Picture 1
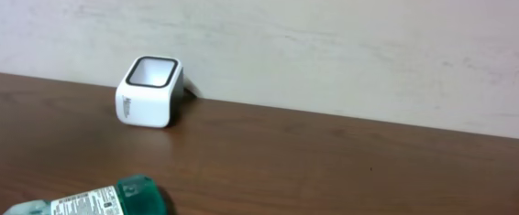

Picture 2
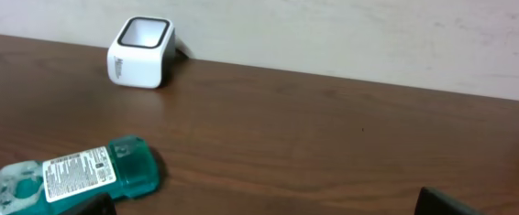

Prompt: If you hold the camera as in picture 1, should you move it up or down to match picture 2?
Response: down

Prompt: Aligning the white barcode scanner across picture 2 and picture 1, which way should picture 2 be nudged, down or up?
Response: down

